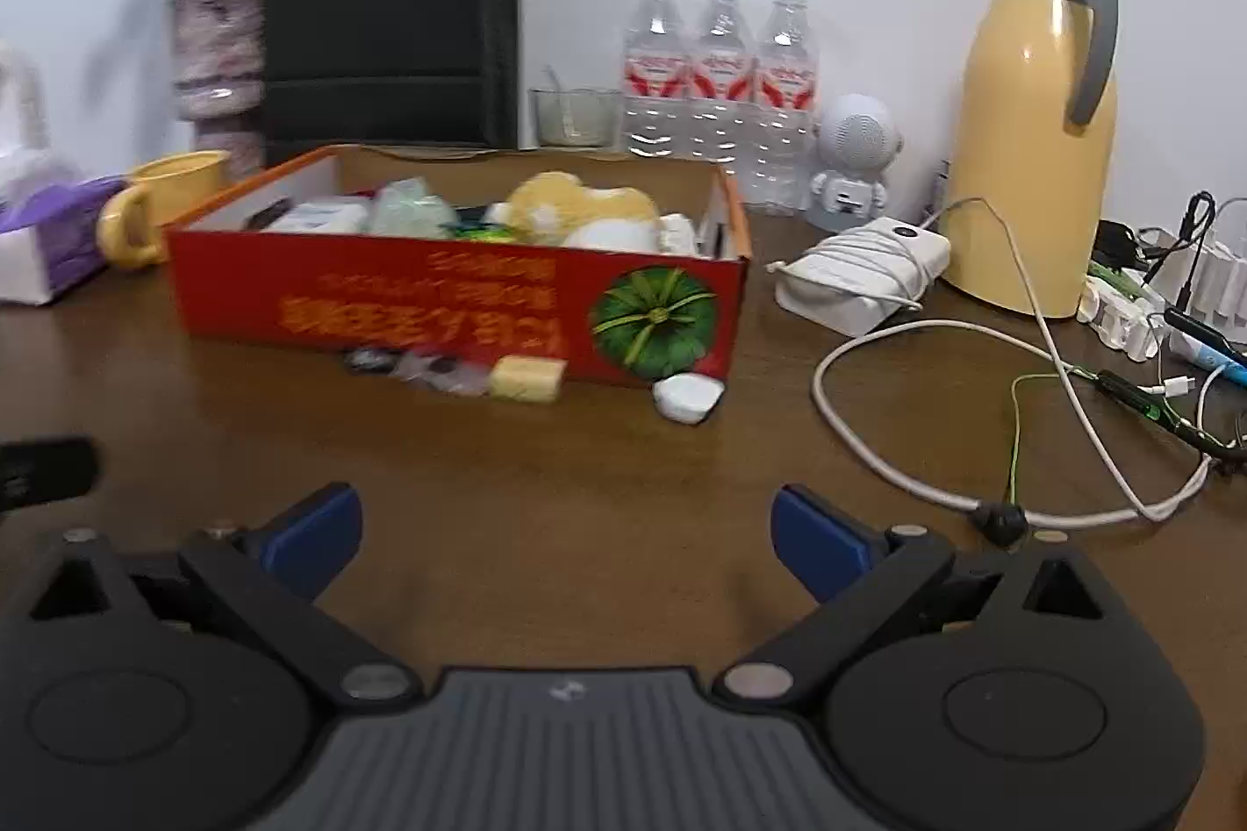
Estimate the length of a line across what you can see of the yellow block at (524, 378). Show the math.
True size ≈ 3.5 cm
Edges: (489, 376), (562, 382)
Size in pixels = sqrt((562 - 489)^2 + (382 - 376)^2) = 73 px
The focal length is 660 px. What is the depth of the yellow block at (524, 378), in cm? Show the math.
Distance from the camera = focal length * true size / size in pixels = 660 * 3.5 / 73 = 31.6 cm
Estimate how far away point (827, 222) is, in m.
0.59
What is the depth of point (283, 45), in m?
0.57
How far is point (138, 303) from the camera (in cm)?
40.2
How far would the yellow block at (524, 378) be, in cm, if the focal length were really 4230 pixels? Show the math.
Distance from the camera = focal length * true size / size in pixels = 4230 * 3.5 / 73 = 202.8 cm
